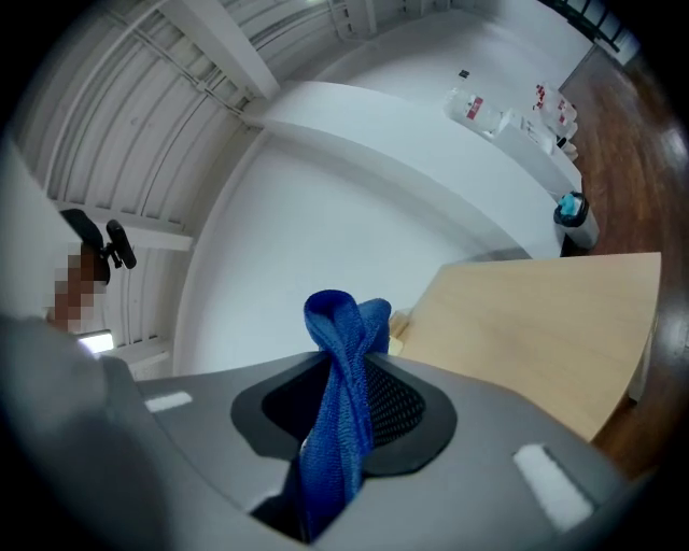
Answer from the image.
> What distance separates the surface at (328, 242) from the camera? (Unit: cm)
Depth: 110.5 cm.
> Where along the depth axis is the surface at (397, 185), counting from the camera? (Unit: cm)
101.7 cm or so.
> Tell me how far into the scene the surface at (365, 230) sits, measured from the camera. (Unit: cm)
Approximately 105.8 cm.
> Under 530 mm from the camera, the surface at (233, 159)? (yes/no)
no
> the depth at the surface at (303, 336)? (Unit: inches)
The camera is 44.7 in from the surface at (303, 336).
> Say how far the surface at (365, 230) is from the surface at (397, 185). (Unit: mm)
I get 396 mm.
